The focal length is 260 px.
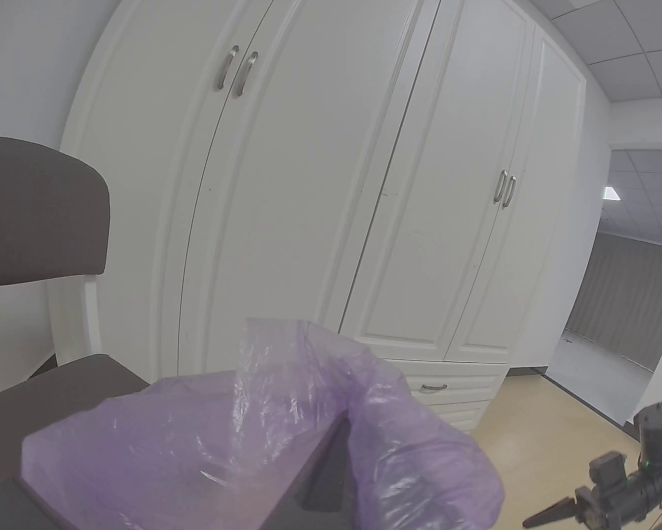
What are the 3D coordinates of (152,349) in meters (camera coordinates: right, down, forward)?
(-0.461, 0.205, 0.570)

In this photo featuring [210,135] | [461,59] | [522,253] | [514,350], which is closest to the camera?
[210,135]

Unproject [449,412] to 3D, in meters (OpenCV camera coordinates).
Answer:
(0.460, 0.586, 0.852)

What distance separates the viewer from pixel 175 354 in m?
0.59

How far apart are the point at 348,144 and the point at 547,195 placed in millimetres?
763

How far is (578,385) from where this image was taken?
169.5 cm

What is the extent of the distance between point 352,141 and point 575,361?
13.564 ft

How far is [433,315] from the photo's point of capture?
728mm

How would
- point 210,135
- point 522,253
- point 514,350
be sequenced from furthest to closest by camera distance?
1. point 514,350
2. point 522,253
3. point 210,135

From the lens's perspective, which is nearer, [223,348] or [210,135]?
[210,135]

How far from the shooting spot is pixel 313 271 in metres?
0.62

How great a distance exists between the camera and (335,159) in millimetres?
566

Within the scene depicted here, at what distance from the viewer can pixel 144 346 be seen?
22.21 inches

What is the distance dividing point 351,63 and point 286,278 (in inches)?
21.07

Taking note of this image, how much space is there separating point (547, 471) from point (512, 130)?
1500 millimetres

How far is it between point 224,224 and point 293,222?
0.15 metres

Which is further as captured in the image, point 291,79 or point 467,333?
point 467,333

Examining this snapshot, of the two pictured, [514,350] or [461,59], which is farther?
[514,350]

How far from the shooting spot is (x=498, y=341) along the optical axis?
83.1 cm

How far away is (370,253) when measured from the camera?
636mm

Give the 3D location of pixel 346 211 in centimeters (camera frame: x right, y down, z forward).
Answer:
(3.5, -12.6, 60.0)

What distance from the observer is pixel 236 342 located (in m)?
0.61

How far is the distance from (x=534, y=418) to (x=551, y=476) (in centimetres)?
54.7
